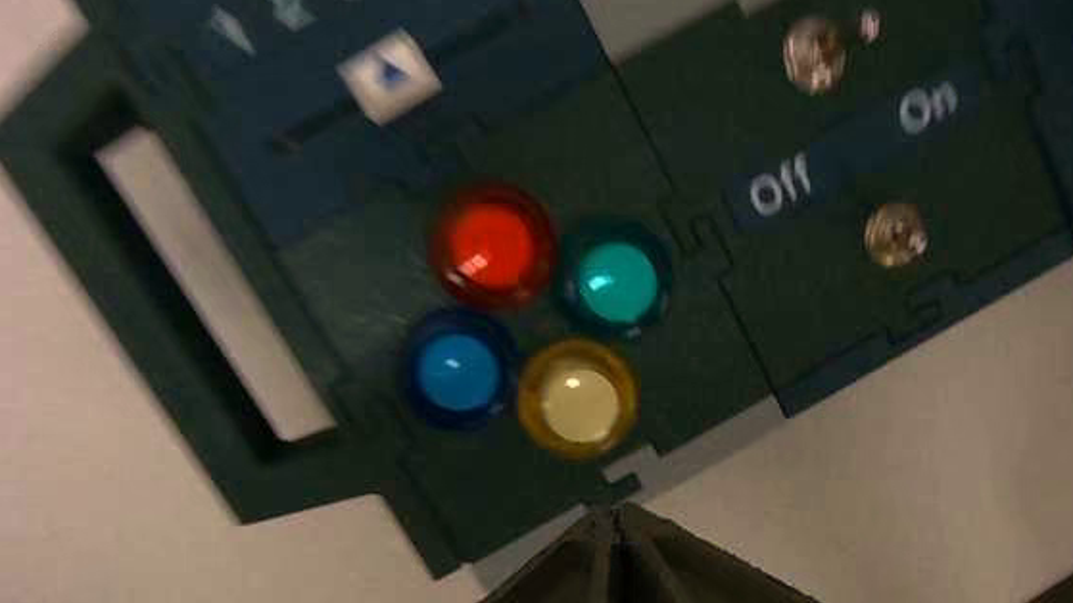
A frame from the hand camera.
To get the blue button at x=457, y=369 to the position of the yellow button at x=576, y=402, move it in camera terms 31 millimetres to the right, 8 millimetres down and 6 millimetres forward.
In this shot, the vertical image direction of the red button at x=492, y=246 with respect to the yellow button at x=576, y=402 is up.
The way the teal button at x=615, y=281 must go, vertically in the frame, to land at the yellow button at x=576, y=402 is down.
